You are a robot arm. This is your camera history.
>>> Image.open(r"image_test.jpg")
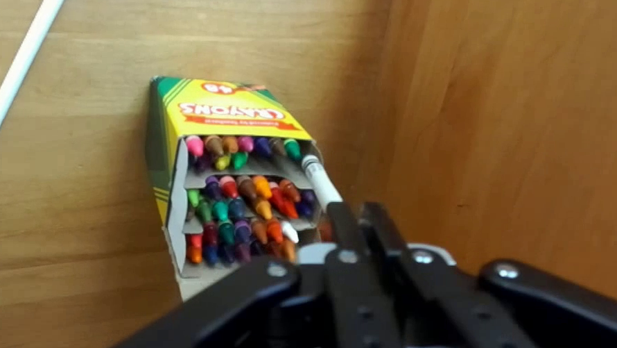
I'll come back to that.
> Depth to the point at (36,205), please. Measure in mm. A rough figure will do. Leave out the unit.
315
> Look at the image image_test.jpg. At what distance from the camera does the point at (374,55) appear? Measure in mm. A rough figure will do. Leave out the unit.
364
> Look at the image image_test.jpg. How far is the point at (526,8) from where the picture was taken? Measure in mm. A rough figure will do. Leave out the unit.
252
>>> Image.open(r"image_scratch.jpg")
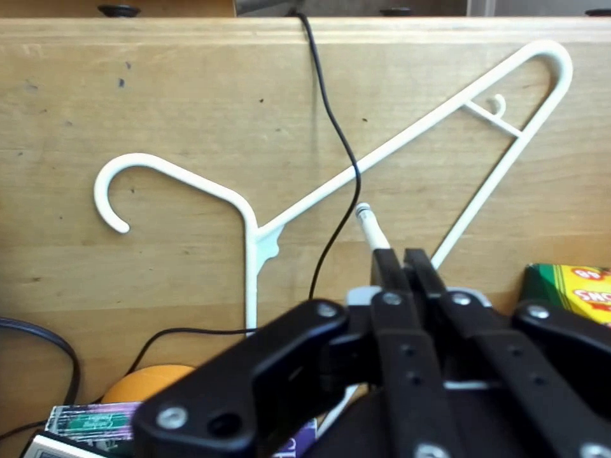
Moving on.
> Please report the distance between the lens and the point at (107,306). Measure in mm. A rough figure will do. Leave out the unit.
342
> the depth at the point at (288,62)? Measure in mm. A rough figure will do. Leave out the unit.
292
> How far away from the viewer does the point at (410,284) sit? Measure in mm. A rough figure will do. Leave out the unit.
147
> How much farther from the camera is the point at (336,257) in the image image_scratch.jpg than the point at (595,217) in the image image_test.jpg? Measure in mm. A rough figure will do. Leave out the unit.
114
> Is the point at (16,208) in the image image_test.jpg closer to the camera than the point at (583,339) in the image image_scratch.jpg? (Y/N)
N.
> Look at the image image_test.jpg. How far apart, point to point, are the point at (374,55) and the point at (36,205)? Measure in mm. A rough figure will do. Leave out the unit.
249
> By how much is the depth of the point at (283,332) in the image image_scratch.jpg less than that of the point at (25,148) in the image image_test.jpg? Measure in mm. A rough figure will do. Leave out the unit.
184
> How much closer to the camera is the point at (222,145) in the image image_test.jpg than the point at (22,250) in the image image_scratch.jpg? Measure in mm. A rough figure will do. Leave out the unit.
75
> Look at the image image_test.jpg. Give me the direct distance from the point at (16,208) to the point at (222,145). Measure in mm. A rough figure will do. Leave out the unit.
161
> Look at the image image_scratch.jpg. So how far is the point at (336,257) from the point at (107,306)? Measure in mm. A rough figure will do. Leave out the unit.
171
